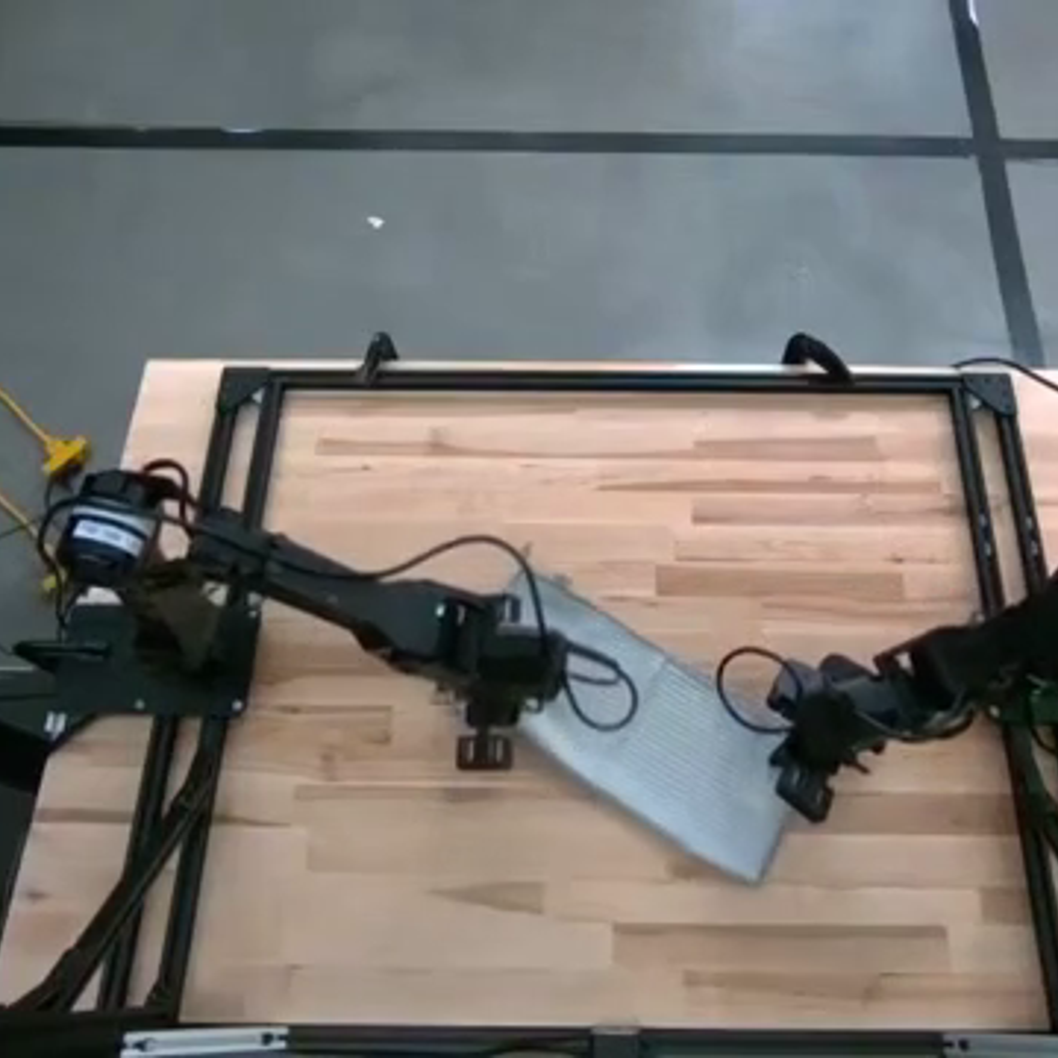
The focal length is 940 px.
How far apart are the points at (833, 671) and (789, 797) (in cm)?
15.6
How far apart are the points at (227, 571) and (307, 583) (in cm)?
6.5
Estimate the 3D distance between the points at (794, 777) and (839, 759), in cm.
6.9
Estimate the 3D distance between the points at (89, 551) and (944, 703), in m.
0.69
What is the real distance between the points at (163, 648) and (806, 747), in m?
0.63
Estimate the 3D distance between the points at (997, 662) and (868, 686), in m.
0.11
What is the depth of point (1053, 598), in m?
0.74
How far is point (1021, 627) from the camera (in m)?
0.76
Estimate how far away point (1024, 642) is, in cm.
76.0
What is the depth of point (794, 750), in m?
0.94
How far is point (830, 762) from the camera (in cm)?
93.1
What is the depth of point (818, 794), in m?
0.89
